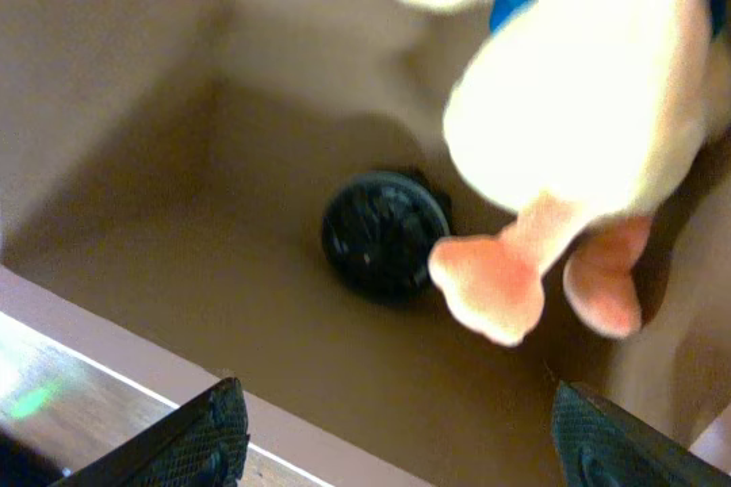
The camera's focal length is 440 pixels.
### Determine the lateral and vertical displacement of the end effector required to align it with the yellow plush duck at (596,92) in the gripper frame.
It needs 4.5 cm to the right and 6.0 cm up.

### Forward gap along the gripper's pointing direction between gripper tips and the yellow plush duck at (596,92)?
The yellow plush duck at (596,92) is 3.6 cm ahead.

